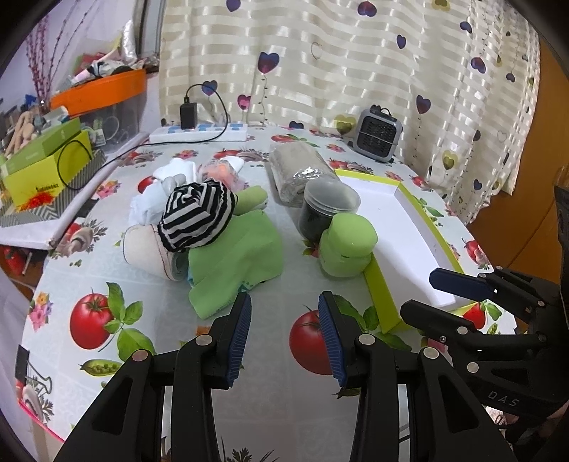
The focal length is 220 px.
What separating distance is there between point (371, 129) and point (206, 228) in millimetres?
522

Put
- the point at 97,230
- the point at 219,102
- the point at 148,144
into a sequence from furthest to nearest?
the point at 219,102
the point at 148,144
the point at 97,230

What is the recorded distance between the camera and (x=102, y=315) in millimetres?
158

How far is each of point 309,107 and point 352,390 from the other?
25.92 inches

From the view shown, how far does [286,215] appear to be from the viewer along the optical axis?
0.995ft

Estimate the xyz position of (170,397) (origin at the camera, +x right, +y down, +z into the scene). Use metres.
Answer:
(-0.091, 0.125, 0.124)

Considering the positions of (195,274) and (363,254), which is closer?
(195,274)

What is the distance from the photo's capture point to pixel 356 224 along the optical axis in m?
0.21

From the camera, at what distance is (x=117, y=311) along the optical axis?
0.17 m

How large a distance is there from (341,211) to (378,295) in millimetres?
98

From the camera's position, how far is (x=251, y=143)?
48.4cm

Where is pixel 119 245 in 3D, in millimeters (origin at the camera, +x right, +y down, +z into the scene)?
(-211, 4, 223)

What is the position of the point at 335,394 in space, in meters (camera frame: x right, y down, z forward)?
(0.044, 0.130, 0.150)

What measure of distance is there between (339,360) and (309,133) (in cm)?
64.7

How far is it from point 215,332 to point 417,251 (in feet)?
1.02

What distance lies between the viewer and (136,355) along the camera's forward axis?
6.2 centimetres

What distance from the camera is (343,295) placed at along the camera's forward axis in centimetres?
22.4

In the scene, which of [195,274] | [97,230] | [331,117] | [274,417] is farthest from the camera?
[331,117]

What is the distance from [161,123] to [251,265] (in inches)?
24.50

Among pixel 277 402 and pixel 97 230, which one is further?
pixel 97 230

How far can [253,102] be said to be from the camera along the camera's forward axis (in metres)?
0.53

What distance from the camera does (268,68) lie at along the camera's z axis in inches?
17.40

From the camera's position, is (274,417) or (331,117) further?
(331,117)
